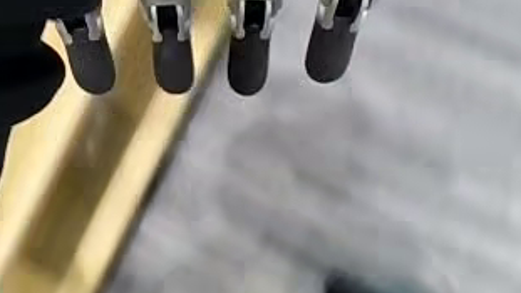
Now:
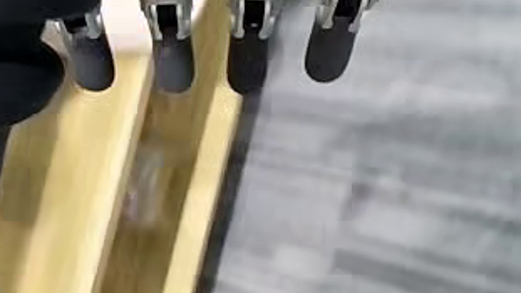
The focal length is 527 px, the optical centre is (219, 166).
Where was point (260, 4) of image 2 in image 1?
on the gripper
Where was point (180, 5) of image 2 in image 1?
on the gripper
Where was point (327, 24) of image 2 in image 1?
on the gripper
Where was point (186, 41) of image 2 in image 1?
on the gripper
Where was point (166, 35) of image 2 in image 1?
on the gripper
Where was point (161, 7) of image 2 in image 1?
on the gripper
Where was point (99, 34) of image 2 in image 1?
on the gripper
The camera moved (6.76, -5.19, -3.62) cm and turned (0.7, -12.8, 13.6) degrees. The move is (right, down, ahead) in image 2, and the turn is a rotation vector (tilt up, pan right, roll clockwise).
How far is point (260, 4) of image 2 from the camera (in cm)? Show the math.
In image 1: it moves with the camera, so can't triangulate
Depth ≈ 15.9 cm
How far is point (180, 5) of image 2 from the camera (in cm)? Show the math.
In image 1: it moves with the camera, so can't triangulate
Depth ≈ 16.1 cm
